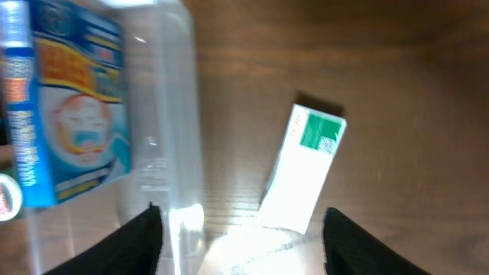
| the blue box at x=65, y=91 approach-axis distance ahead of gripper (cm) | 13.1 |
| Up or down in image to aim the gripper at the blue box | up |
| the blue box side relative to gripper (left/right) | left |
